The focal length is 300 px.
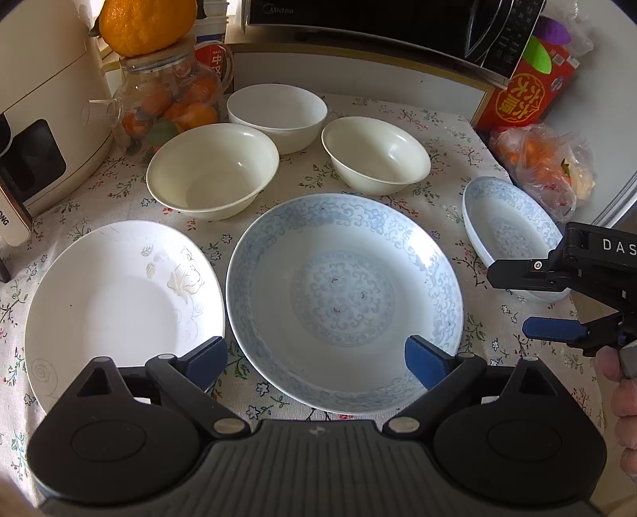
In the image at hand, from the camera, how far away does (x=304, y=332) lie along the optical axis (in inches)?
7.17

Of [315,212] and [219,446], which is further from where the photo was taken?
[315,212]

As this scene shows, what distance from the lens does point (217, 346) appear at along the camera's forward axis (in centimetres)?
12.1

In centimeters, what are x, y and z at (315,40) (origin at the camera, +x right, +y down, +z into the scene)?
(-0.2, -32.5, 32.6)

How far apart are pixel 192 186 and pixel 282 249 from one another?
3.96 inches

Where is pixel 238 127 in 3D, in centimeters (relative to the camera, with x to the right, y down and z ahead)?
(-6.6, -12.0, 22.4)

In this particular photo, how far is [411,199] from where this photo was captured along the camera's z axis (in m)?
0.271

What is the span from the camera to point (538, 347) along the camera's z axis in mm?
206

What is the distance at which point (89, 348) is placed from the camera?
15.1 cm

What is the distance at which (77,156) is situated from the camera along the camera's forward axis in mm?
196

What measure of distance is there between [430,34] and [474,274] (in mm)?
317

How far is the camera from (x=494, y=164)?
34.0cm

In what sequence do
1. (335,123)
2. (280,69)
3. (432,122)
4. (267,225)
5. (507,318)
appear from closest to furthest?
(267,225) < (507,318) < (335,123) < (280,69) < (432,122)

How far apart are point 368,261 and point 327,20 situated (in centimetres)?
29.4

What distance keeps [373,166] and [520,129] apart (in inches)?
20.57

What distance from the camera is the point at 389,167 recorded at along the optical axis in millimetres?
276

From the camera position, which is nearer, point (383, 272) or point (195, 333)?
point (195, 333)

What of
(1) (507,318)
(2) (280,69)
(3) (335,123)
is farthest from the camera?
(2) (280,69)

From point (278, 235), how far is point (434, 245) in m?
0.115

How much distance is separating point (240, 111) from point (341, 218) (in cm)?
15.2

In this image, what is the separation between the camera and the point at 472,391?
0.076 m

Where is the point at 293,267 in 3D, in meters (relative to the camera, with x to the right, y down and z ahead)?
(-0.016, -0.002, 0.203)

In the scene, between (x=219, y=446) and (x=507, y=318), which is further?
(x=507, y=318)
